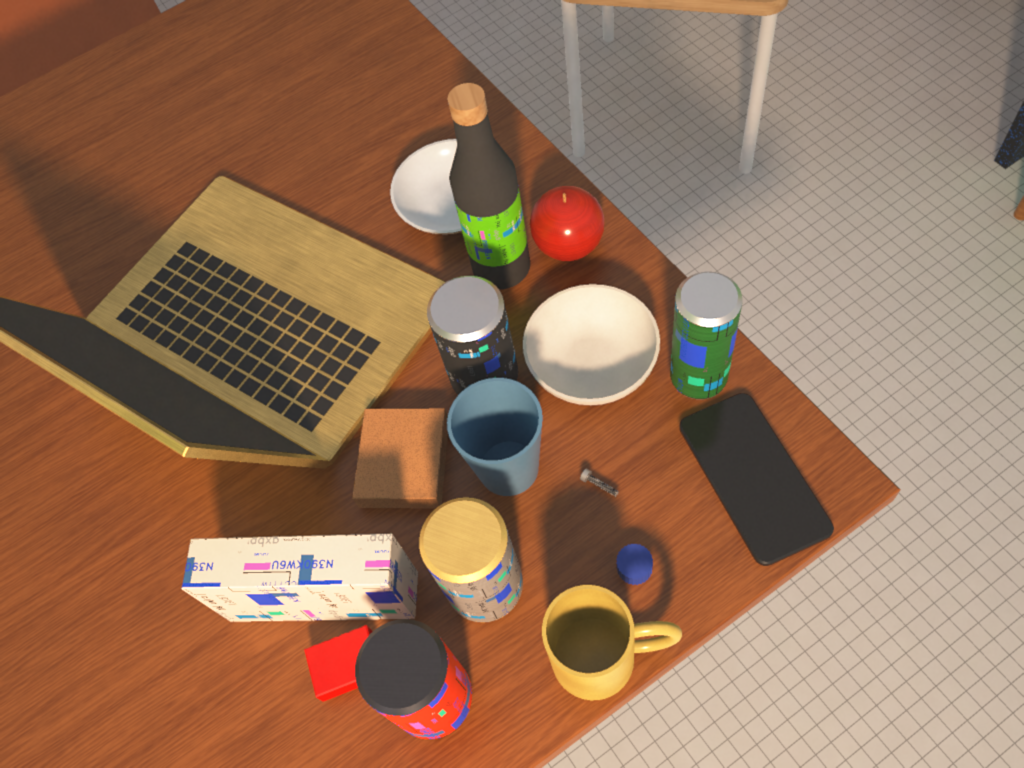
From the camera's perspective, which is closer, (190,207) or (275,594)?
(275,594)

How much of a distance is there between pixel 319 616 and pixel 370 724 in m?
0.10

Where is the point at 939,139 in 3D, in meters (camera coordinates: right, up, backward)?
(0.951, 0.544, -2.064)

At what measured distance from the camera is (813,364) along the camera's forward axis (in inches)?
72.26

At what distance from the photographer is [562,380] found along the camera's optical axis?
0.87 meters

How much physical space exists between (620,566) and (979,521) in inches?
45.58

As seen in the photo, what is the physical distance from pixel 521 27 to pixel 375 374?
1.76 m

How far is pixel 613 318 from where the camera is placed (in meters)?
0.89

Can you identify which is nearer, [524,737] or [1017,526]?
[524,737]

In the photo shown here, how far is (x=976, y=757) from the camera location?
4.836 feet

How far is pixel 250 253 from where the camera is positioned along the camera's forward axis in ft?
3.21

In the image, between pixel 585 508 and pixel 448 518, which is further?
pixel 585 508

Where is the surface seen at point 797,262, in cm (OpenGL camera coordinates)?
(60.1, 25.6, -195.3)

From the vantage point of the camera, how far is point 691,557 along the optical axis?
2.565ft

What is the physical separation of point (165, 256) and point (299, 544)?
42.7cm

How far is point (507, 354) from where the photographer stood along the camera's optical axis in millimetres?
824

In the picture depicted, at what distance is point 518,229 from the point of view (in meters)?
0.87
